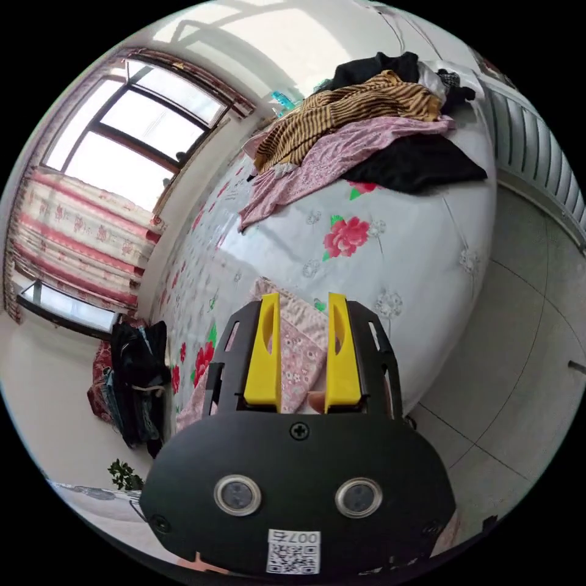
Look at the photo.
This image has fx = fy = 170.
Q1. I'd like the distance from the camera to pixel (219, 208).
A1. 35.7 inches.

Q2. Which is at less depth: pixel (163, 207) or pixel (423, 295)?
A2. Pixel (423, 295).

Q3. Which sits closer to the camera, pixel (354, 447) or pixel (419, 204), in this frame?
A3. Pixel (354, 447).

